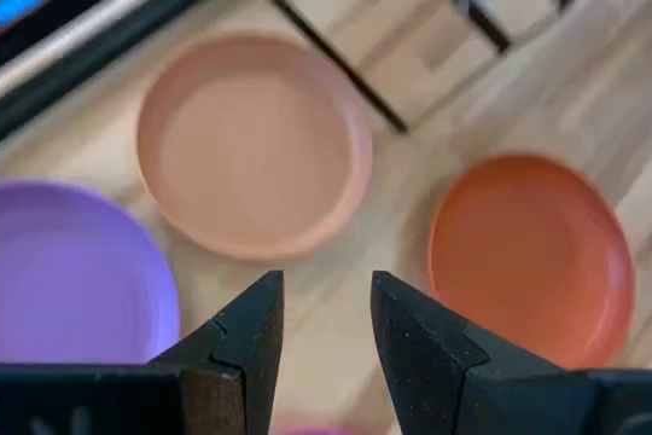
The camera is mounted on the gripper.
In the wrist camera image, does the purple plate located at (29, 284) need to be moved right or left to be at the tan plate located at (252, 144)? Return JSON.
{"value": "right"}

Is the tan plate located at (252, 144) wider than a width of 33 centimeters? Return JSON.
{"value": false}

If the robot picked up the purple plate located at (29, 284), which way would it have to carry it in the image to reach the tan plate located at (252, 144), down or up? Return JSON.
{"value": "up"}

